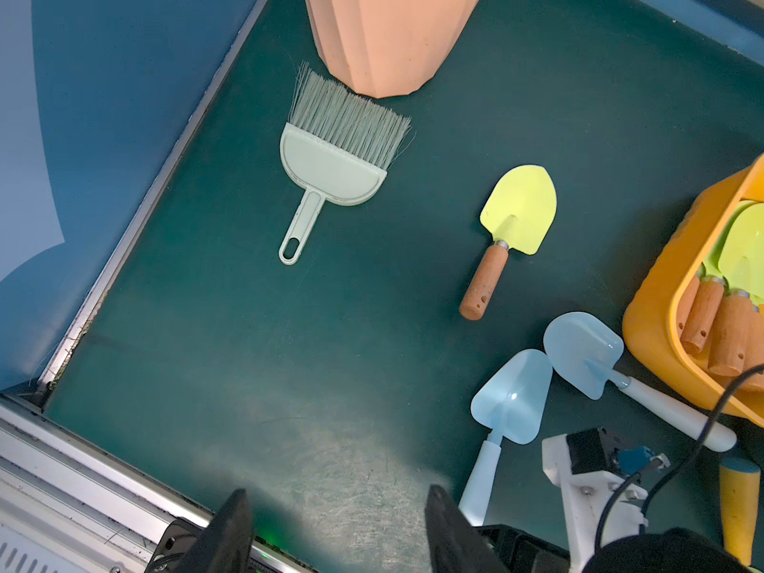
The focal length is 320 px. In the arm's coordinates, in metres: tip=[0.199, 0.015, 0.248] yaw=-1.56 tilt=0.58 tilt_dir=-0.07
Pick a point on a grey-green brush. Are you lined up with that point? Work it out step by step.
Grey-green brush: at (333, 158)
Where the gripper would land: (326, 381)
Gap right in the picture: about 0.008 m
Gap up in the picture: about 0.222 m
Picture right, in the arm's axes = (cos(yaw), sin(yaw)) = (cos(-1.56), sin(-1.56)) = (0.011, -1.000)
Picture up, in the arm's axes = (-sin(yaw), cos(yaw)) = (1.000, 0.011)
Move = gap right * picture right + gap up * picture up = 0.008 * (0.011, -1.000) + 0.222 * (1.000, 0.011) = (0.222, -0.006) m
Target = tip + move = (0.199, 0.015) + (0.222, -0.006) = (0.421, 0.009) m
Distance to move = sqrt(0.222^2 + (-0.006)^2) = 0.222 m
Lined up (within 0.02 m)? 0.222 >= 0.02, so no
